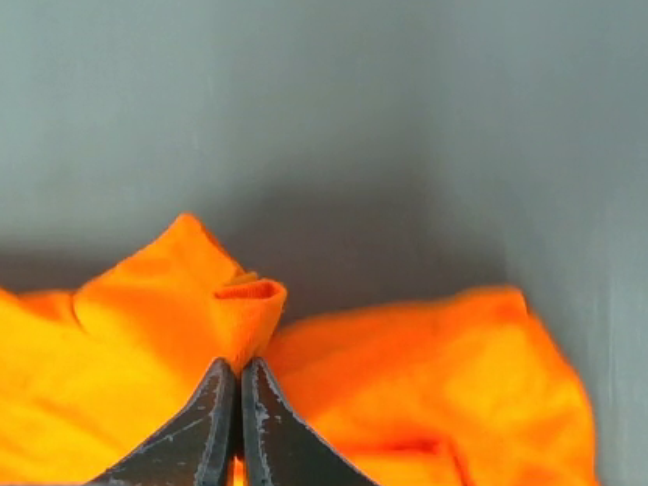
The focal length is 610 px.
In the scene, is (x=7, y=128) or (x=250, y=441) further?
(x=7, y=128)

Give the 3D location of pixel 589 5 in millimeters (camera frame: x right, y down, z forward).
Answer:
(98, -88, 245)

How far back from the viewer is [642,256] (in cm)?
24.9

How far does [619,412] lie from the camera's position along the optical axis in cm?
25.7

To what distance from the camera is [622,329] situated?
254 mm

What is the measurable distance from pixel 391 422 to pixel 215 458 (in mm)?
211

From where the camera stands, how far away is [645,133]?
0.244 metres

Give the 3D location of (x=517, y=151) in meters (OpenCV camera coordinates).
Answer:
(0.077, -0.036, 0.259)

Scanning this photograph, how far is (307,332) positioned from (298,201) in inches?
2.47

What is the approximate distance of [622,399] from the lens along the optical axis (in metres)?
0.257

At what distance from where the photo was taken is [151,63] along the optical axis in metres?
0.306

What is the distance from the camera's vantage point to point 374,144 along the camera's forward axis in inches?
10.86

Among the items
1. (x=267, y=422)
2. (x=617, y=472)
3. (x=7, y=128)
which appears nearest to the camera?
(x=267, y=422)

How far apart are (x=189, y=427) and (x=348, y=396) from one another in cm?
20.0

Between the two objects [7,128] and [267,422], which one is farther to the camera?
[7,128]

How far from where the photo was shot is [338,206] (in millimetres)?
284

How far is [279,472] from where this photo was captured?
79 millimetres

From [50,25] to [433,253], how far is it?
0.773ft

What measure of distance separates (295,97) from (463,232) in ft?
0.318

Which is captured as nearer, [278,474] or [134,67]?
[278,474]

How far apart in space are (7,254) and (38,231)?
31mm

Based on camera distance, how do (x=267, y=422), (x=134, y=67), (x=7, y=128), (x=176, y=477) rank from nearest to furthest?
(x=176, y=477)
(x=267, y=422)
(x=134, y=67)
(x=7, y=128)

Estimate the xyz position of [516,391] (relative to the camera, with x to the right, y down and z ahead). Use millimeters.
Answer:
(81, 64, 266)
